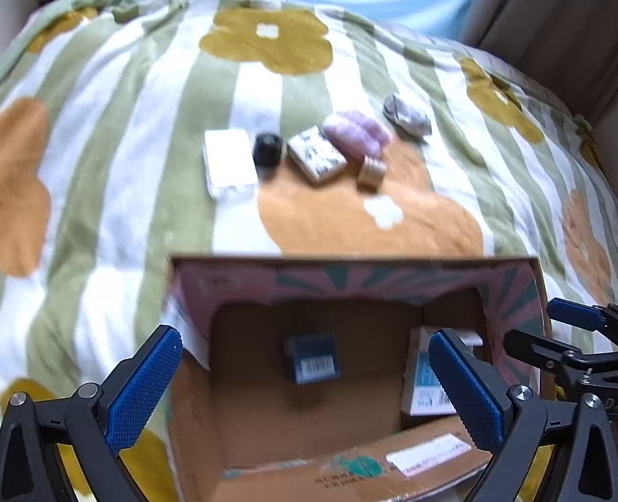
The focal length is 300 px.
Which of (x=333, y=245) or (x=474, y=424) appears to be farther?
(x=333, y=245)

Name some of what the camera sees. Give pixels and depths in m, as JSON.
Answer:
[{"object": "flat white rectangle", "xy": [230, 168], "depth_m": 0.324}]

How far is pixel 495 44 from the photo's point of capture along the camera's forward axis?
0.61 m

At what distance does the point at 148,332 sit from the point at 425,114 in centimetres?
47.1

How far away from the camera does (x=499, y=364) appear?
27.5 cm

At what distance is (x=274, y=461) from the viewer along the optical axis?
216mm

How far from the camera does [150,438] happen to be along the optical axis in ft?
0.64

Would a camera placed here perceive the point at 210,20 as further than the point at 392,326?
Yes

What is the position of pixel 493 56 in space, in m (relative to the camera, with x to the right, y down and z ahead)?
(0.597, -0.624, 0.659)

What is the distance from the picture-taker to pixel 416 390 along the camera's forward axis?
0.25 m

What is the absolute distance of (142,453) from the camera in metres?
0.18

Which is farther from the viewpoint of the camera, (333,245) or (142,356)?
(333,245)

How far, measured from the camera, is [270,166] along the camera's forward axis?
13.84 inches

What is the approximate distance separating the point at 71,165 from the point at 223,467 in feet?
1.25

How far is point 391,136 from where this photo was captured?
40.9 cm

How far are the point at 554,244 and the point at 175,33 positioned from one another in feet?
2.64

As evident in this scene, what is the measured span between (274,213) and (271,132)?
0.399 ft

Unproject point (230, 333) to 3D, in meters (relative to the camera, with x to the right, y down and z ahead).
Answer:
(-0.070, 0.073, 0.249)
